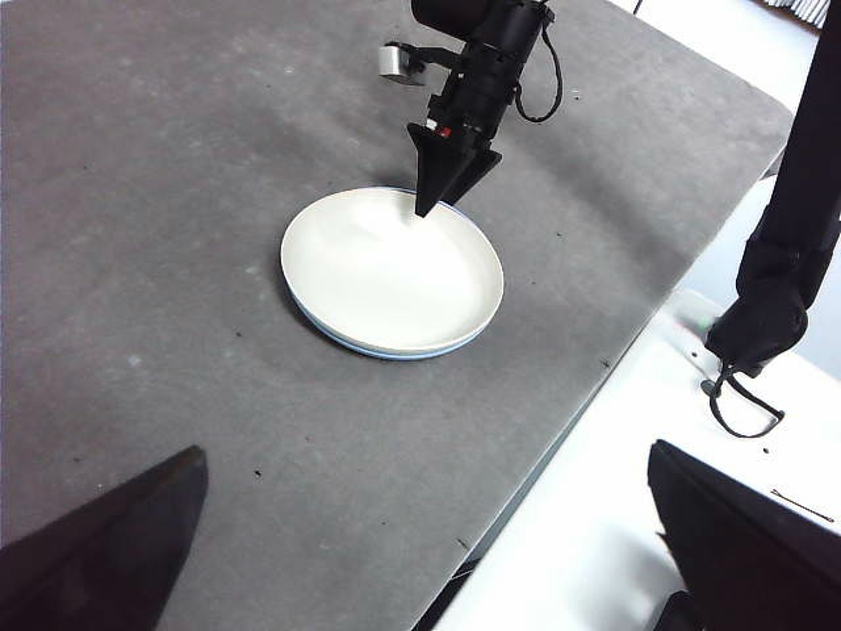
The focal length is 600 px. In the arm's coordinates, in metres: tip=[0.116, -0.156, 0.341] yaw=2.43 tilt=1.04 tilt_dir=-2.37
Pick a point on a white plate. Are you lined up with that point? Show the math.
White plate: pixel (401, 285)
Where the gripper would land, going straight down: below the image
Error right in the image ≈ 0.016 m
Error up in the image ≈ 0.312 m
Image right, in the arm's axes = (cos(yaw), sin(yaw)) = (cos(2.43), sin(2.43)) = (-0.757, 0.653)
Image up, in the arm's axes = (-sin(yaw), cos(yaw)) = (-0.653, -0.757)
Move = error right × image right + error up × image up = 0.016 × (-0.757, 0.653) + 0.312 × (-0.653, -0.757) = (-0.216, -0.226) m
Goal = tip + move = (0.116, -0.156) + (-0.216, -0.226) = (-0.100, -0.382) m
Distance to move = √((-0.216)² + (-0.226)²) = 0.313 m
Lined up (within 0.02 m)? 0.313 ≥ 0.02, so no
